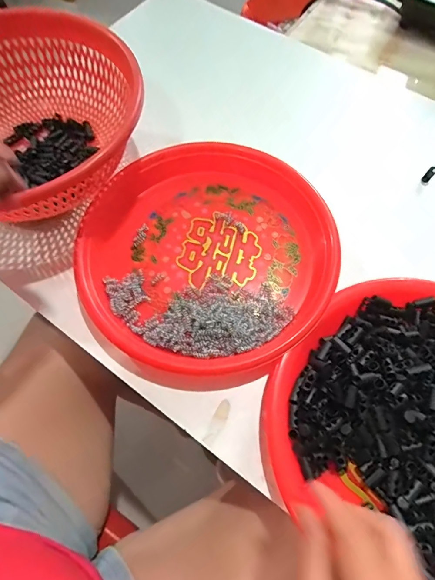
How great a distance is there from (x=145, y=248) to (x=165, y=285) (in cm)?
4.9

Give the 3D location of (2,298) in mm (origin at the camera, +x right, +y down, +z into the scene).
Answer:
(-267, 11, 434)

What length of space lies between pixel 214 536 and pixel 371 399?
0.639 ft

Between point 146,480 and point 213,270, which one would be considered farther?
point 146,480

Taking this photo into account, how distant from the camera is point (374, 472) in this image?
280 mm

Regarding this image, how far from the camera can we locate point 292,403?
11.42 inches

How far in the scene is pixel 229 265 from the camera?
1.184 ft

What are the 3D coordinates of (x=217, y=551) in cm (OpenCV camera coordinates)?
(0.0, 23.3, 31.0)

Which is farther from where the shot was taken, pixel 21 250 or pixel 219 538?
pixel 21 250

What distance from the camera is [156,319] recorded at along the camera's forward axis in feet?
1.096

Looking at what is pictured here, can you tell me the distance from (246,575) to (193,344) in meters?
0.197

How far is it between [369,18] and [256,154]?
0.383 meters

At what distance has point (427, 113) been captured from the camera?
56.7cm

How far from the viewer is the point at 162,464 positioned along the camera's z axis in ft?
2.347

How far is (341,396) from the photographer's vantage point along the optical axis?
0.287 meters

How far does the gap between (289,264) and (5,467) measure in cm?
34.6

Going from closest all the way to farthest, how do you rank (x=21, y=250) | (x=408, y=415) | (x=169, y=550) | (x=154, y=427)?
(x=408, y=415), (x=169, y=550), (x=21, y=250), (x=154, y=427)

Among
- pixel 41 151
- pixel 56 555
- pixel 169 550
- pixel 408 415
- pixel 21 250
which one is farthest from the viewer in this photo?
pixel 41 151

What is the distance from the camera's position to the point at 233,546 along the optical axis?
1.011 feet

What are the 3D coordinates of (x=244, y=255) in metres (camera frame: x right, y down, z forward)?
(0.028, -0.037, 0.365)

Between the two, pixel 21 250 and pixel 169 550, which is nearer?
pixel 169 550

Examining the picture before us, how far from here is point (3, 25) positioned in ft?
1.223

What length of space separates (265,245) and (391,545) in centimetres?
26.4
